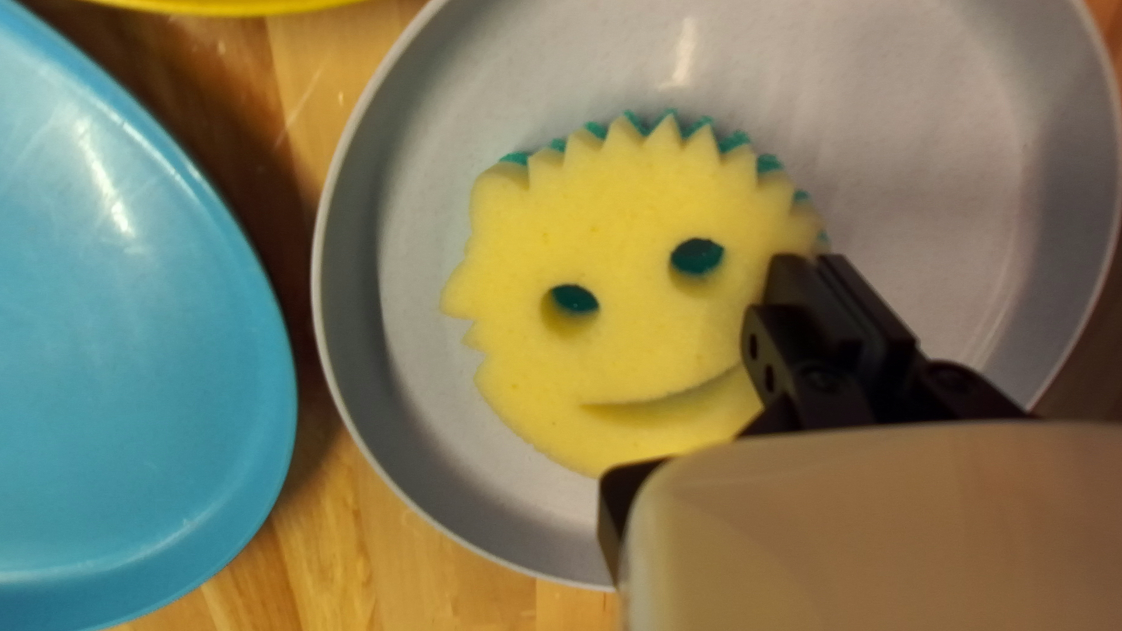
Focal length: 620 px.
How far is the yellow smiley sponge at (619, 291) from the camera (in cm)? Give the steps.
Actual span ≈ 9.7 cm
Edge pixels: (554, 461), (681, 131)
Span in the image = √((681 - 554)² + (461 - 131)²) = 354 px
Distance from the camera = focal length × actual span / span in the image = 620 × 9.7 / 354 = 17.0 cm
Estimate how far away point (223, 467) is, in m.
0.226
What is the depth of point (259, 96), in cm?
17.3
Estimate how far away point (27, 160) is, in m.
0.171
